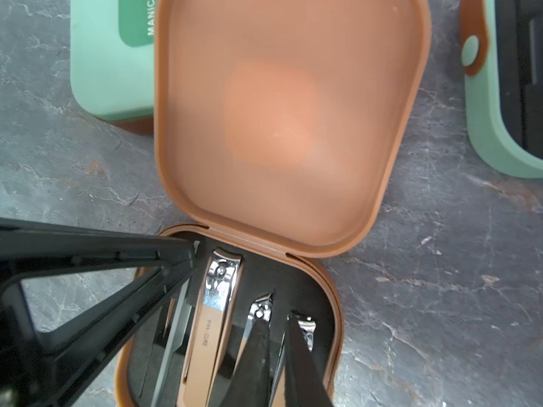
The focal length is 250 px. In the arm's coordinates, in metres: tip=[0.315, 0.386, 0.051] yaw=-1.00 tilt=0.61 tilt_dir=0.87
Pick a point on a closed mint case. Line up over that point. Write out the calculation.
Closed mint case: pixel (107, 63)
Spot straight below the gripper: (289, 316)
Gap right in the image ≈ -0.099 m
Gap up in the image ≈ 0.124 m
Image right, in the arm's axes = (cos(yaw), sin(yaw)) = (cos(-1.00), sin(-1.00)) = (0.540, -0.841)
Image up, in the arm's axes = (-sin(yaw), cos(yaw)) = (0.841, 0.540)
Move = gap right × image right + gap up × image up = -0.099 × (0.540, -0.841) + 0.124 × (0.841, 0.540) = (0.051, 0.150) m
New position = tip + move = (0.315, 0.386) + (0.051, 0.150) = (0.366, 0.536) m
Length of the move = √(0.051² + 0.150²) = 0.158 m
Lined up already (within 0.02 m)? 0.158 ≥ 0.02, so no
